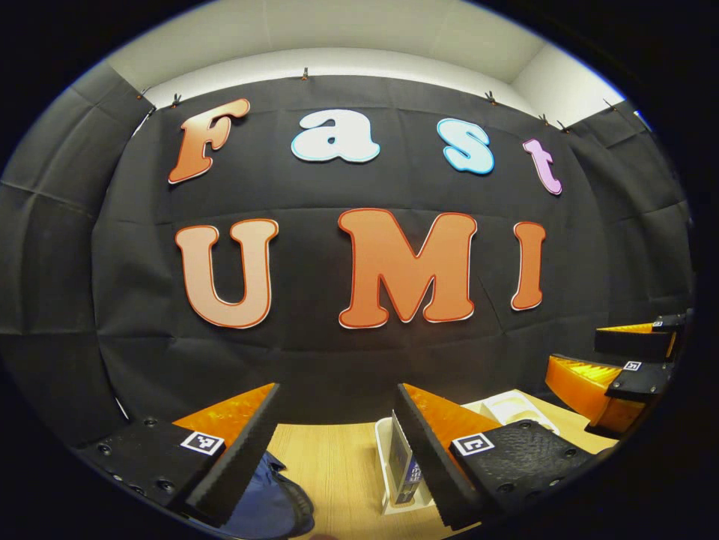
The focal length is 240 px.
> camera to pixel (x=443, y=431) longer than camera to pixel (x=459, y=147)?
no
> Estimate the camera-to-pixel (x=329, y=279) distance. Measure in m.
It's roughly 0.400 m from the lens.
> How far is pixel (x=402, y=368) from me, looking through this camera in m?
I'd say 0.428 m.
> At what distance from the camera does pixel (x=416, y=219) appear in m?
I'd estimate 0.410 m.
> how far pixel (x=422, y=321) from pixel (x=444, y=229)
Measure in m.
About 0.194 m apart.
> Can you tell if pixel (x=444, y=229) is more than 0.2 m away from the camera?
yes
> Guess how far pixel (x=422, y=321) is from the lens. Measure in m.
0.418 m or so.
